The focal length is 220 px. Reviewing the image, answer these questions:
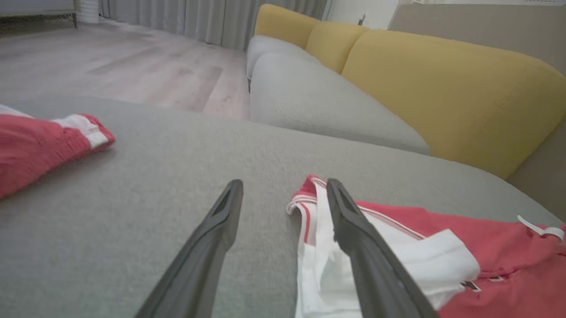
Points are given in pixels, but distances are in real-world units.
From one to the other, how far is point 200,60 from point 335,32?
51.57 inches

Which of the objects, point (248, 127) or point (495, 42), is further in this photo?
point (495, 42)

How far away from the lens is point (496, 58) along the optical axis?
62.4 centimetres

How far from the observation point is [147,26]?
2.90 m

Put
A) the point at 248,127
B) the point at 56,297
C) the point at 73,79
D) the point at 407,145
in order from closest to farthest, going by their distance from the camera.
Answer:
the point at 56,297
the point at 248,127
the point at 407,145
the point at 73,79

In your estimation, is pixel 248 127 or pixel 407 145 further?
pixel 407 145

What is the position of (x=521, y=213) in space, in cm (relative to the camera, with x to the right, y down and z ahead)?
(43.0, 8.0, 36.8)

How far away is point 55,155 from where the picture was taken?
0.552 feet

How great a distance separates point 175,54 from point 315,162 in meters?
2.37

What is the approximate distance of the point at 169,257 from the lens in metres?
0.15

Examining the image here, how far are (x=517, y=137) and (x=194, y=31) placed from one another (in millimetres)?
3614

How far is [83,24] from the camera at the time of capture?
218.3 cm

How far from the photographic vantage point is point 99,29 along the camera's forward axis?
7.079 feet

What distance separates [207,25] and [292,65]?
2693 mm

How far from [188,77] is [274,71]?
3.318 ft

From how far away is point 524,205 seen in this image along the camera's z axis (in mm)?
411

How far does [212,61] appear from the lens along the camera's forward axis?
7.292 ft

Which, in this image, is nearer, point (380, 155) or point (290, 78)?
point (380, 155)

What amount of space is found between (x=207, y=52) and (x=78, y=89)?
181.1 centimetres

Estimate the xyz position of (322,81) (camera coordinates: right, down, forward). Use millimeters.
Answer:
(166, -365, 906)

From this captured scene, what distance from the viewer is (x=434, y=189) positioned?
335mm

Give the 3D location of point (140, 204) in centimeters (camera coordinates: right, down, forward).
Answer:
(-12.0, 3.0, 18.0)

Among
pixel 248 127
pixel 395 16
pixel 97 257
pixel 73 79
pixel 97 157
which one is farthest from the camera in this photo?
pixel 395 16
